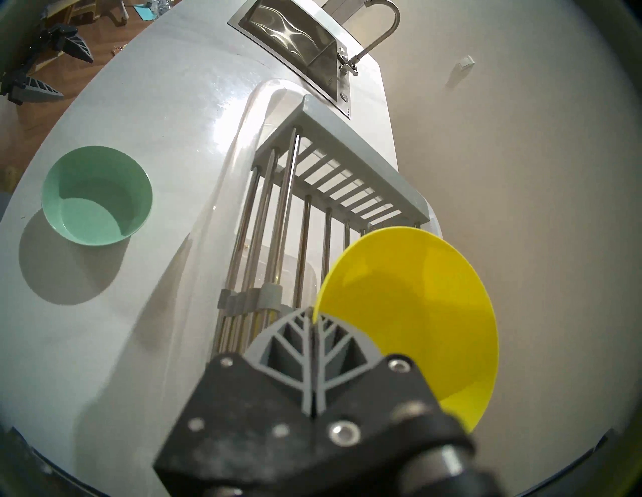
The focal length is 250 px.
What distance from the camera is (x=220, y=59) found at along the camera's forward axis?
0.455 meters

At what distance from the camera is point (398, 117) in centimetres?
134.2

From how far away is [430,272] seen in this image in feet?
0.609

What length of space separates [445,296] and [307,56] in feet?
2.751

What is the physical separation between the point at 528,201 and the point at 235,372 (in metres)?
1.031

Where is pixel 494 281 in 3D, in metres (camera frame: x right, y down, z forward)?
(0.606, 0.124, 0.773)

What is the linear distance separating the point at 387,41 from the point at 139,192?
2.175 m

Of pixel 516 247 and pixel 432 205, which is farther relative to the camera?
pixel 432 205

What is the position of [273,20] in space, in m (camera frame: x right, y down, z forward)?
(-0.137, -0.701, 0.651)

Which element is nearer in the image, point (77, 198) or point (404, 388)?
point (404, 388)

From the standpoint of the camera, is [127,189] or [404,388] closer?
[404,388]

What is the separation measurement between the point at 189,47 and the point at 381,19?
234.1 cm

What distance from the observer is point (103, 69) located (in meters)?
0.282

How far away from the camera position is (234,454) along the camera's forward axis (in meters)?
0.045

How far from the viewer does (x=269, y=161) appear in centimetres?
22.2

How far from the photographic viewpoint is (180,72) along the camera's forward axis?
0.381 meters

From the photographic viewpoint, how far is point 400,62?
1464mm
